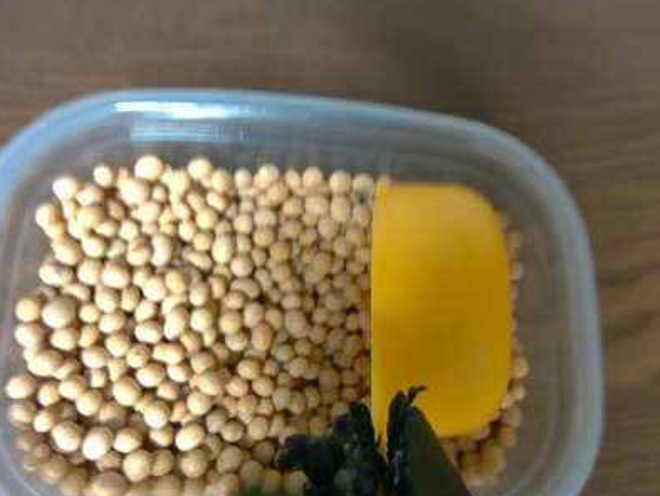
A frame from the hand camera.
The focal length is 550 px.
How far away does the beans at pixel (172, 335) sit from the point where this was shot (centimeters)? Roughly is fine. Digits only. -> 15
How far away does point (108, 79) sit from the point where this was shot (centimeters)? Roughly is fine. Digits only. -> 22
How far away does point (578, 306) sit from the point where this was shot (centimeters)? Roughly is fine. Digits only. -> 14
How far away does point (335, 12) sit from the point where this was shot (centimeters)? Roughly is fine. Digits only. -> 24
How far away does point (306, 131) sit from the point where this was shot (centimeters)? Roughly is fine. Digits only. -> 16
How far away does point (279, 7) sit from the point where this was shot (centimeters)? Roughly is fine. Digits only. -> 24
